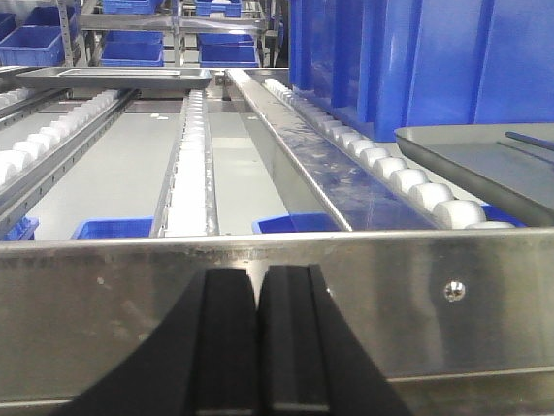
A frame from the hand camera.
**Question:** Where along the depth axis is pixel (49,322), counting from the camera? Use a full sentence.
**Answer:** The estimated depth of pixel (49,322) from the camera is 18.0 centimeters.

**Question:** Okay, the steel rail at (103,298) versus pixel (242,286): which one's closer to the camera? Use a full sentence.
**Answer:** Checking the steel rail at (103,298) against pixel (242,286), the one with less depth is pixel (242,286).

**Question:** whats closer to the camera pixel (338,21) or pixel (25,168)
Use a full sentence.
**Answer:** Between pixel (338,21) and pixel (25,168), the one more in the foreground is pixel (25,168).

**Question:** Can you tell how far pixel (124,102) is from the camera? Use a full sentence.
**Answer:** The distance from the camera to pixel (124,102) is 87.0 centimeters.

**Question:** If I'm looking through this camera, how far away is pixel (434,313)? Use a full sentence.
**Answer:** Pixel (434,313) appears at a camera distance of 19.8 centimeters.

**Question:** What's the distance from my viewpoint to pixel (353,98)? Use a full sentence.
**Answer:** From the lens, pixel (353,98) is about 52.1 centimeters away.

